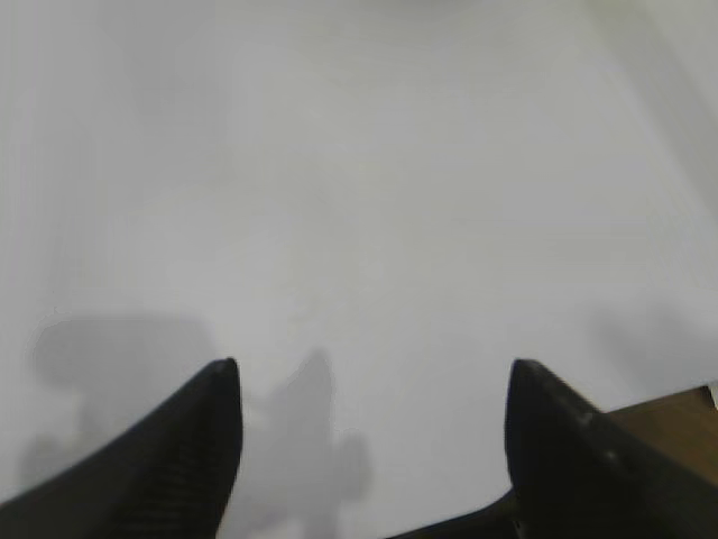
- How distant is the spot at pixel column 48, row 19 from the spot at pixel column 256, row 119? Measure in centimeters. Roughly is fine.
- Around 16 cm, point to point.
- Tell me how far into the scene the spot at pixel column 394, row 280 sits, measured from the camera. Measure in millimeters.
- That's 284 mm.
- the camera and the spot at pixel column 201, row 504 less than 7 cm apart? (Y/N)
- N.
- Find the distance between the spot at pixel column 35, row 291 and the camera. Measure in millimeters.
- Roughly 271 mm from the viewpoint.
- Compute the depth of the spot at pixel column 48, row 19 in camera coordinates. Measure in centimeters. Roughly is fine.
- Depth: 35 cm.
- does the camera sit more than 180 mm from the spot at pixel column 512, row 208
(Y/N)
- Y.
